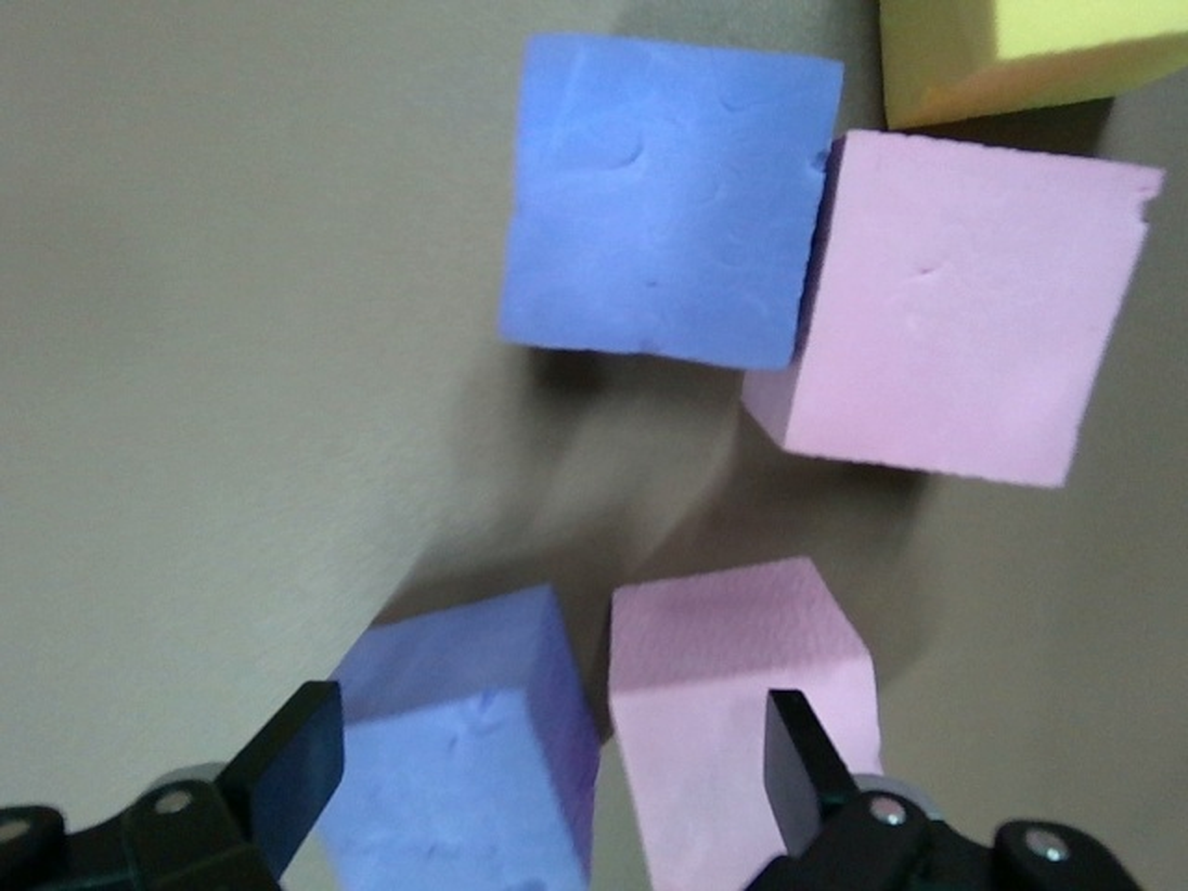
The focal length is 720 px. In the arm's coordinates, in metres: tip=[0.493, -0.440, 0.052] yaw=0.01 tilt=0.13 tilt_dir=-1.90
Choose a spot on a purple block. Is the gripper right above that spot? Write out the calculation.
Purple block: pixel (466, 761)
Spot straight below the gripper: (561, 686)
Offset right in the image ≈ -0.021 m
Offset up in the image ≈ -0.009 m
Image right, in the arm's axes = (cos(yaw), sin(yaw)) = (cos(0.01), sin(0.01)) = (1.000, 0.010)
Image up, in the arm's axes = (-sin(yaw), cos(yaw)) = (-0.010, 1.000)
Move = offset right × image right + offset up × image up = -0.021 × (1.000, 0.010) + (-0.009) × (-0.010, 1.000) = (-0.021, -0.009) m
New position = tip + move = (0.493, -0.440) + (-0.021, -0.009) = (0.472, -0.449) m
Distance to move = √((-0.021)² + (-0.009)²) = 0.023 m
Lined up (within 0.02 m)? 0.023 ≥ 0.02, so no
